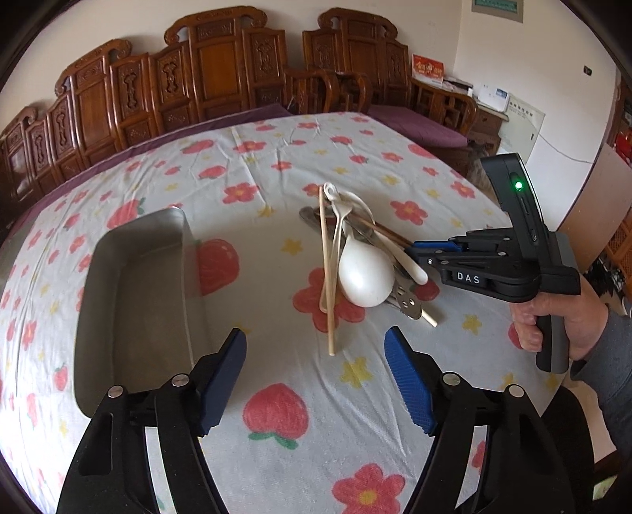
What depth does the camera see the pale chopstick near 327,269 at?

22.6 centimeters.

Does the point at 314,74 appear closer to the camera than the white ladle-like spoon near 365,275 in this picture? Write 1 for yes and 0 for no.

0

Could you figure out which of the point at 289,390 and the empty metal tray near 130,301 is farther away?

The empty metal tray near 130,301.

